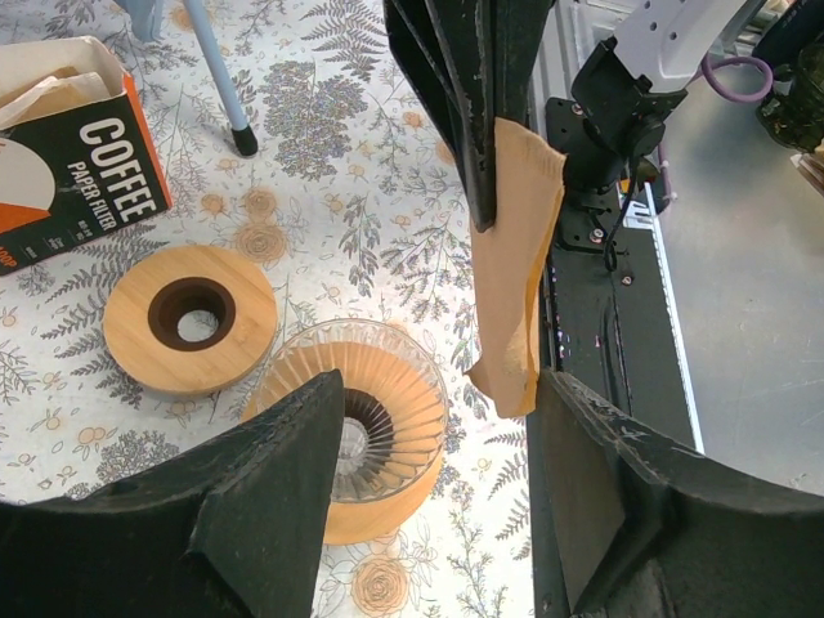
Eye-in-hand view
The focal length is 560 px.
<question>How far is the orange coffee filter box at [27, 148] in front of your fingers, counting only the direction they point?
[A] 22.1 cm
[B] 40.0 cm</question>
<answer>A</answer>
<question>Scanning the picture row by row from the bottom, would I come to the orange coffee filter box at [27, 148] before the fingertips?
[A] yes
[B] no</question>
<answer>B</answer>
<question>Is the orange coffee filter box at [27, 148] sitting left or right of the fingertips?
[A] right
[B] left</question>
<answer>B</answer>
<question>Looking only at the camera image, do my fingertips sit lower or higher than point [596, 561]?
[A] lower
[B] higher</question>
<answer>B</answer>
